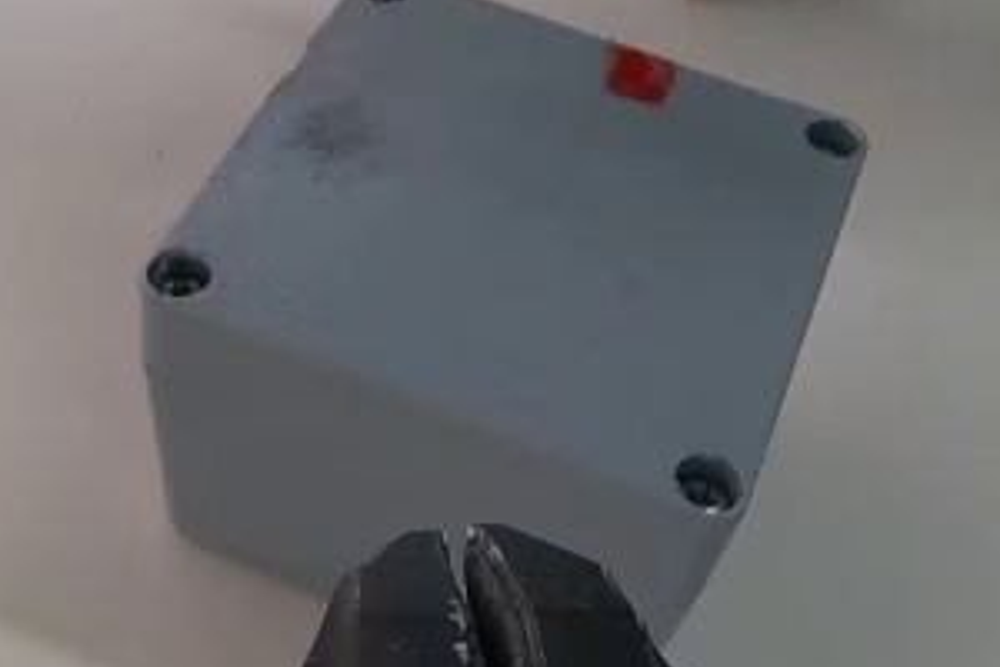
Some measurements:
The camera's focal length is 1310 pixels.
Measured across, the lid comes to 3in.
